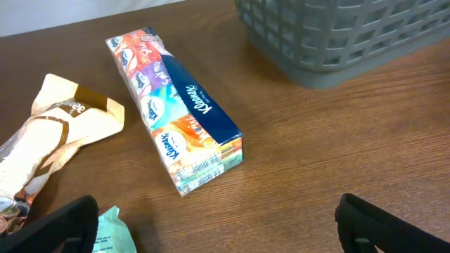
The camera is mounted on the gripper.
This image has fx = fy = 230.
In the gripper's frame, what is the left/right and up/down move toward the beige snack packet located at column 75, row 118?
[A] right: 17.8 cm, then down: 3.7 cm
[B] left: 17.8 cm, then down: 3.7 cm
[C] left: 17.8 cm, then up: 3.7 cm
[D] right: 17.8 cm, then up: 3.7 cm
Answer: B
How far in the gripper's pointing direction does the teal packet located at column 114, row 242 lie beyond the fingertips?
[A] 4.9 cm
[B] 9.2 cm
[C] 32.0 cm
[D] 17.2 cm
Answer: A
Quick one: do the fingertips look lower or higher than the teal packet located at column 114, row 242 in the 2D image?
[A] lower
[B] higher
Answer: B
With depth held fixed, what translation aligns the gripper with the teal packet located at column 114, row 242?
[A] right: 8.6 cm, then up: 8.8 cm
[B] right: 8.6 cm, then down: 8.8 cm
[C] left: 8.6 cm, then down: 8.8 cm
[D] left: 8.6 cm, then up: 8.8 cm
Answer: C
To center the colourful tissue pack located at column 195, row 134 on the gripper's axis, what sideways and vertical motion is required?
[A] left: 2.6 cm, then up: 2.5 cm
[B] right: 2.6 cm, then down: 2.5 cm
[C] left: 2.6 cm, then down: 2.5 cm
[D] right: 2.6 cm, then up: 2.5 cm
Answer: C
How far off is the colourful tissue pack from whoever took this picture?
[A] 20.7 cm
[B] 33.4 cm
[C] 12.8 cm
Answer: A
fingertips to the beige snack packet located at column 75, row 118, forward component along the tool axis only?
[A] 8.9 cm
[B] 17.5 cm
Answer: B
